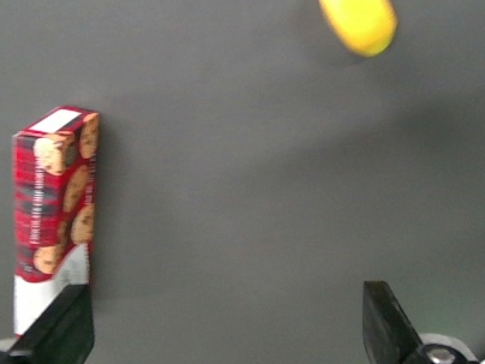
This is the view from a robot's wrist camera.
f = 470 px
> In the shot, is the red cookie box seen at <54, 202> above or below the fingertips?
above
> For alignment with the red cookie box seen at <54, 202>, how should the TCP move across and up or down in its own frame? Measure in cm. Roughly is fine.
17 to the left; 5 down
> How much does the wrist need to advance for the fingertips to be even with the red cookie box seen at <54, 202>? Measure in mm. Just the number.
257
